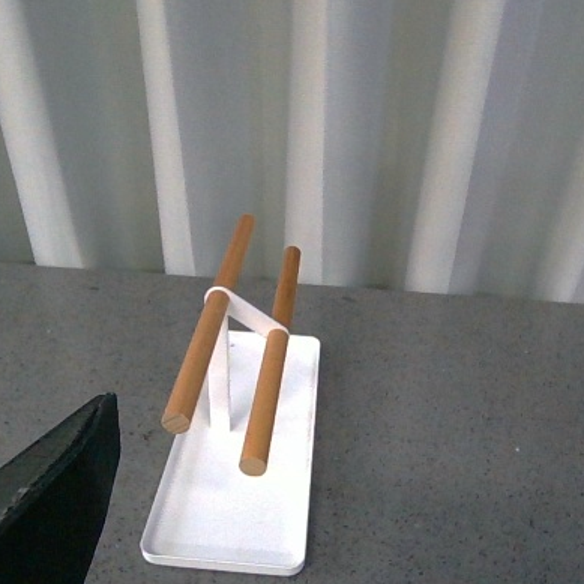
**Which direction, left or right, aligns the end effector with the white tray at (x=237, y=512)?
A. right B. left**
B.

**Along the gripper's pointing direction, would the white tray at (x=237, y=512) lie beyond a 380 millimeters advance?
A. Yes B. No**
B.

